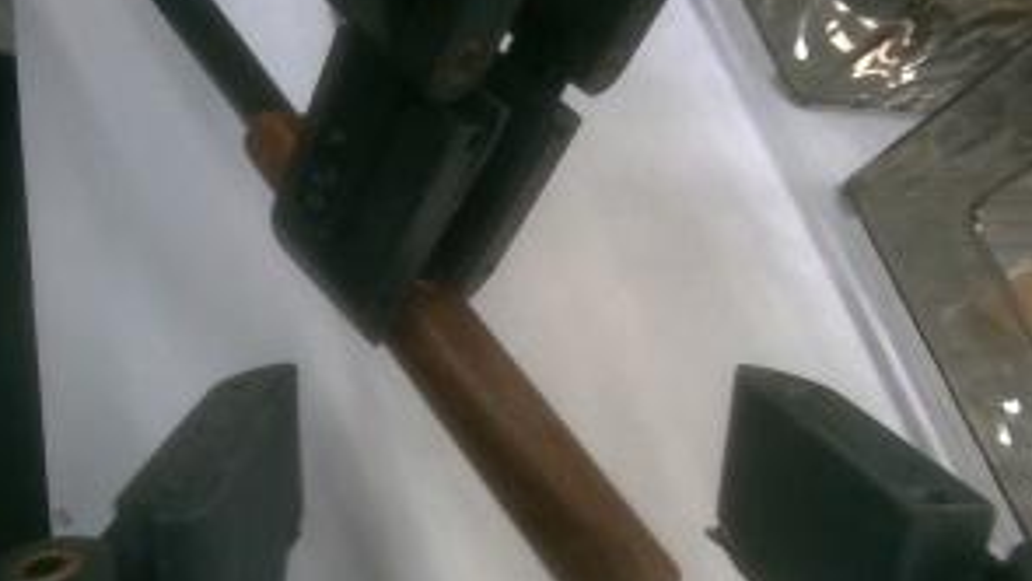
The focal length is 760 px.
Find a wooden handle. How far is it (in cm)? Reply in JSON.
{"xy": [610, 565], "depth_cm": 10.3}
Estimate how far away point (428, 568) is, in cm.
15.0
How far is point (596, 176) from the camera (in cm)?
21.8
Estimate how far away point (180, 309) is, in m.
0.15
